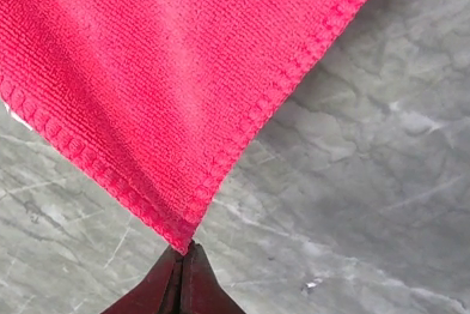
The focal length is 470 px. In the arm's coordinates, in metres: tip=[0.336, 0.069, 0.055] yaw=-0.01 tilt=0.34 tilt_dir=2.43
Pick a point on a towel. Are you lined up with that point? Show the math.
Towel: at (133, 42)
Spot straight below the gripper: (218, 178)
Gap right in the picture ~ -0.020 m
Gap up in the picture ~ 0.059 m
Picture right, in the arm's axes = (cos(yaw), sin(yaw)) = (cos(-0.01), sin(-0.01)) = (1.000, -0.010)
Picture up, in the arm's axes = (-sin(yaw), cos(yaw)) = (0.010, 1.000)
Move = gap right * picture right + gap up * picture up = -0.020 * (1.000, -0.010) + 0.059 * (0.010, 1.000) = (-0.019, 0.059) m
New position = tip + move = (0.336, 0.069) + (-0.019, 0.059) = (0.317, 0.128) m
Length of the move = sqrt((-0.019)**2 + 0.059**2) = 0.062 m
Lined up (within 0.02 m)? 0.062 >= 0.02, so no
